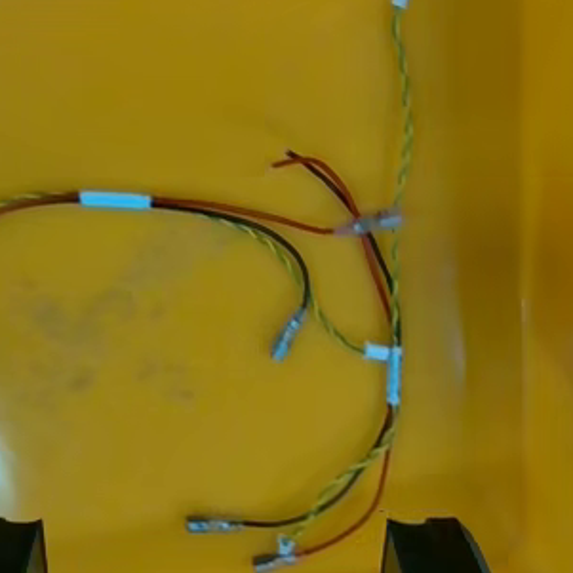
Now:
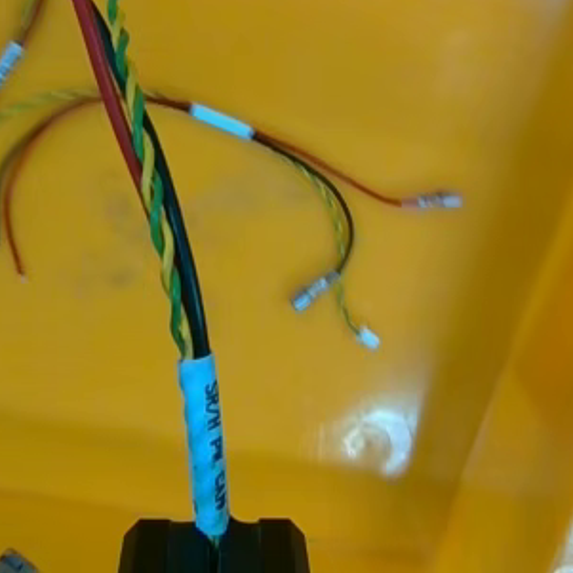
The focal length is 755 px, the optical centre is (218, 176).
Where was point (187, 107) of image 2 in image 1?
[75, 197]
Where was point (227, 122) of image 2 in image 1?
[121, 199]
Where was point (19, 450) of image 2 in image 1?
out of view
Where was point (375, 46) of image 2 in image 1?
[244, 58]
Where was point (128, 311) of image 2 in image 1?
[104, 411]
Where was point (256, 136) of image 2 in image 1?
[156, 202]
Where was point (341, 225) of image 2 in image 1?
[288, 259]
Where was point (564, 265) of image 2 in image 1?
[543, 212]
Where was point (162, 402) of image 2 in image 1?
[178, 486]
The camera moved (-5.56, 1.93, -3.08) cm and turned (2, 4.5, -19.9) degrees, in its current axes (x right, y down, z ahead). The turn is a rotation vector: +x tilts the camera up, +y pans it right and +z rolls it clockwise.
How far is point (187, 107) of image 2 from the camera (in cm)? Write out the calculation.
Match in image 1: (75, 197)
Lens distortion: small
With the camera's turn undone = (75, 197) rotated by (-2, -4.5, 19.9) degrees = (10, 162)
Parallax in x = 10 - 187 = -177 px
Pixels from centre = 10 - 218 = -208 px
Depth = (focal length * move right - pixels from centre * move ahead) / parallax = (755 * (-5.56) - (-208) * (-3.08)) / (-177) = (-4197.8 - 640.64) / (-177) = -4838.44 / (-177) = 27.3 cm
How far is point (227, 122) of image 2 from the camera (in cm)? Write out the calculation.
Match in image 1: (121, 199)
Lens distortion: small
With the camera's turn undone = (121, 199) rotated by (-2, -4.5, 19.9) degrees = (54, 180)
Parallax in x = 54 - 227 = -173 px
Pixels from centre = 54 - 218 = -164 px
Depth = (focal length * move right - pixels from centre * move ahead) / parallax = (755 * (-5.56) - (-164) * (-3.08)) / (-173) = (-4197.8 - 505.12) / (-173) = -4702.92 / (-173) = 27.2 cm
